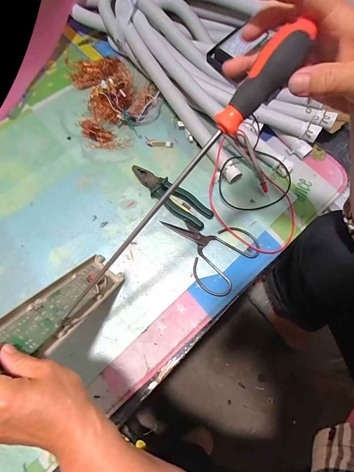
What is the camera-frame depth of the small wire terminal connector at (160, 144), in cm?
59.7
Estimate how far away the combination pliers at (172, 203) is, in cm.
53.6
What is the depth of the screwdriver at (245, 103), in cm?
26.9
